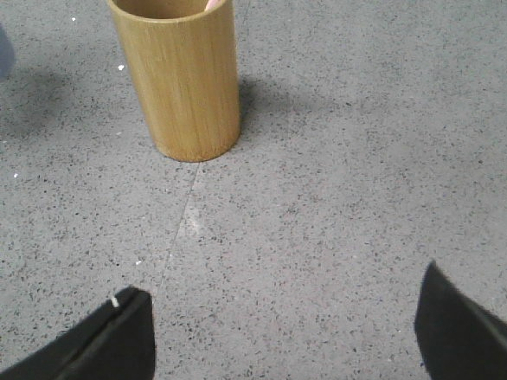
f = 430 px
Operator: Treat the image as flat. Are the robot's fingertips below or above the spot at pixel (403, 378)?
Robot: Above.
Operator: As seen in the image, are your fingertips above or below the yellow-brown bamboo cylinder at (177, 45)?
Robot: Below.
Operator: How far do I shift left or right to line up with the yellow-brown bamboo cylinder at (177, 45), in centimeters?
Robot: 6.6 centimeters to the left.
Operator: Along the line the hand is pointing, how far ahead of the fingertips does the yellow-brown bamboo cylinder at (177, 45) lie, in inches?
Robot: Approx. 7.5 inches.
